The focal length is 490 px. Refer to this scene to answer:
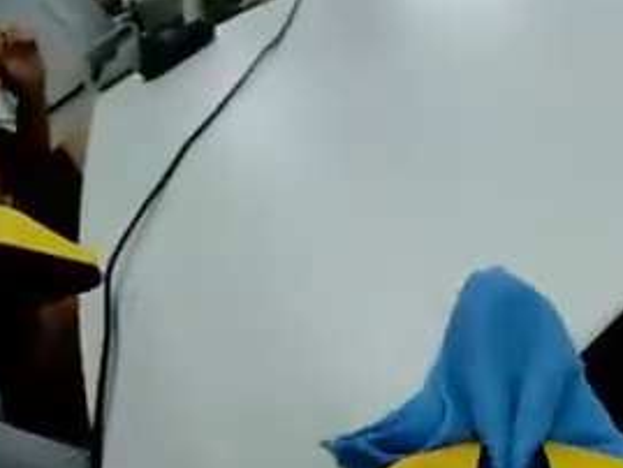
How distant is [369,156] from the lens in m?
0.248

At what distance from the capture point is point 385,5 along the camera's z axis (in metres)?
0.423

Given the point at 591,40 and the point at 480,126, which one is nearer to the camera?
the point at 480,126

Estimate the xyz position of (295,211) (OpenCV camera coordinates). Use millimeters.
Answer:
(-8, -10, 238)

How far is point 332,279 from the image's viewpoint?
19.7 centimetres

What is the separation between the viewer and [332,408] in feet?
0.513

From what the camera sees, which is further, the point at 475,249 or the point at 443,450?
the point at 475,249

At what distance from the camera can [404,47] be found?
13.18 inches

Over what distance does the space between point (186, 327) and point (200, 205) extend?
86 mm

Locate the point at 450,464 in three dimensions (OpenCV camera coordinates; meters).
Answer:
(0.026, 0.048, 0.091)

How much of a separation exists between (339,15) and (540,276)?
14.60 inches

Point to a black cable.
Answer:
(165,174)

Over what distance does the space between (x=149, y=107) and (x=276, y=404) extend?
360 millimetres

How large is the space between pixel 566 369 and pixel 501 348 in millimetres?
18

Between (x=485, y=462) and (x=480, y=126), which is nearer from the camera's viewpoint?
(x=485, y=462)

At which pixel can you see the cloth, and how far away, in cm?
[508, 357], 11.3 cm

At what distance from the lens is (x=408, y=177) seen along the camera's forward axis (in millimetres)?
224

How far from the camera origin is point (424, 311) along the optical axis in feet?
0.551

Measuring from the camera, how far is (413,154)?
0.772 feet
